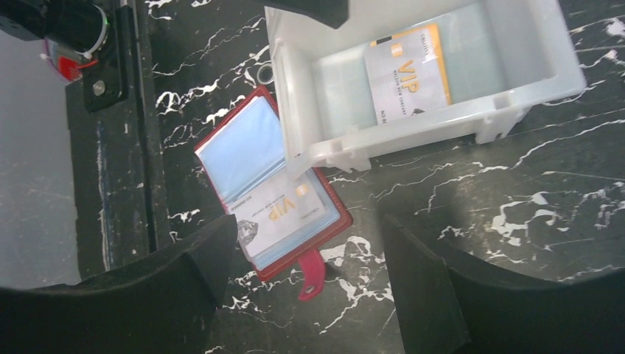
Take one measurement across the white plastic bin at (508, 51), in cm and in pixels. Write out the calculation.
True size: about 18.1 cm
Edges: (276, 92), (578, 63)
Apparent size = sqrt((578 - 276)^2 + (92 - 63)^2) = 303 px
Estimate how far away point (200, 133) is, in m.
0.344
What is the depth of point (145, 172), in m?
0.374
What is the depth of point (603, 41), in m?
0.216
